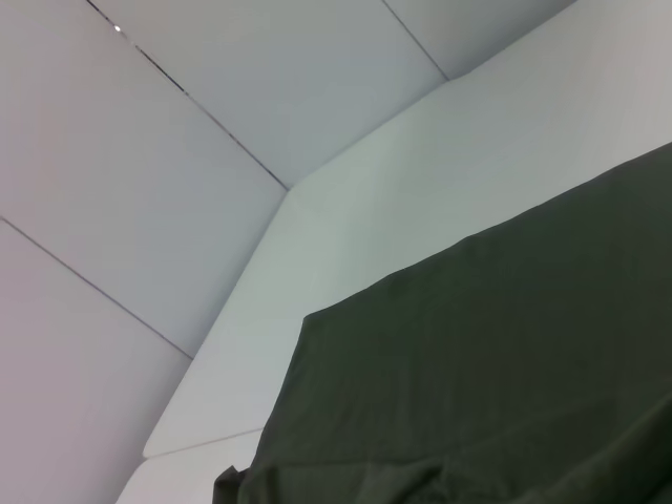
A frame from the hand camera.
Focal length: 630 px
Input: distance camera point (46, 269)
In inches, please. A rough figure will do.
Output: About 36 inches.
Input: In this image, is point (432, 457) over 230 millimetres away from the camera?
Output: Yes.
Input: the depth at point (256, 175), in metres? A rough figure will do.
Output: About 1.20 metres.
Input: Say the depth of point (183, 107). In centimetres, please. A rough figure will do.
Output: About 111 centimetres.
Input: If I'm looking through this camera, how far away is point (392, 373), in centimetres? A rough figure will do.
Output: About 56 centimetres.
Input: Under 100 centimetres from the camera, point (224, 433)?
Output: Yes.
